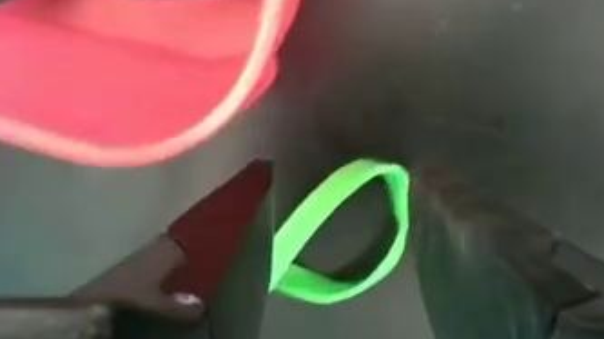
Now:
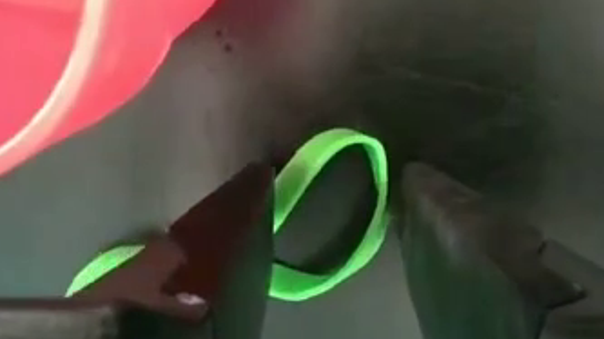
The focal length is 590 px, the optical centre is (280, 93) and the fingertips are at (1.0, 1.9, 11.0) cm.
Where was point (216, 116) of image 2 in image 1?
[262, 143]
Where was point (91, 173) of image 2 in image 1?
[160, 181]
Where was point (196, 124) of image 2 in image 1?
[245, 148]
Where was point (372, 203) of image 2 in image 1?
[394, 228]
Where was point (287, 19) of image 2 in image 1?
[331, 65]
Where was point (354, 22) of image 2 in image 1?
[389, 71]
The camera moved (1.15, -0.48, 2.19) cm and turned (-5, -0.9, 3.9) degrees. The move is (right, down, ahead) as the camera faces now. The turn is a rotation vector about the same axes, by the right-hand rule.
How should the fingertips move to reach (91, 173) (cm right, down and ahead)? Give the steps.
Same point in image 1: (160, 181)
Lens distortion: small
With the camera's turn undone = (160, 181) rotated by (5, 0.9, -3.9) degrees = (175, 136)
Disparity in x = 175 - 91 = 84 px
Pixels from centre = 175 - 280 = -105 px
Depth = (focal length × move right - pixels from centre × move ahead) / disparity = (590 × 1.15 - (-105) × 2.19) / 84 = (678.5 - (-229.95)) / 84 = 908.45 / 84 = 10.8 cm
Right of the camera = (x - centre x) × depth / focal length = (91 - 280) × 10.8 / 590 = -3.5 cm
Down from the camera = (y - centre y) × depth / focal length = (173 - 93) × 10.8 / 590 = 1.5 cm
Offset = (right, down, depth) - fingertips = (-3.5, 1.5, 10.8) - (1.0, 1.9, 11.0) = (-4.5, -0.4, -0.2) cm
Between the fingers? maybe
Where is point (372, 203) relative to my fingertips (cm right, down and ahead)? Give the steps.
Same point in image 1: (394, 228)
Lens distortion: small
With the camera's turn undone = (394, 228) rotated by (5, 0.9, -3.9) degrees = (409, 167)
Disparity in x = 409 - 372 = 37 px
Pixels from centre = 409 - 280 = 129 px
Depth = (focal length × move right - pixels from centre × move ahead) / disparity = (590 × 1.15 - 129 × 2.19) / 37 = (678.5 - 282.51) / 37 = 395.99 / 37 = 10.7 cm
Right of the camera = (x - centre x) × depth / focal length = (372 - 280) × 10.7 / 590 = 1.7 cm
Down from the camera = (y - centre y) × depth / focal length = (203 - 93) × 10.7 / 590 = 2.0 cm
Offset = (right, down, depth) - fingertips = (1.7, 2.0, 10.7) - (1.0, 1.9, 11.0) = (0.7, 0.1, -0.3) cm
Between the fingers? yes
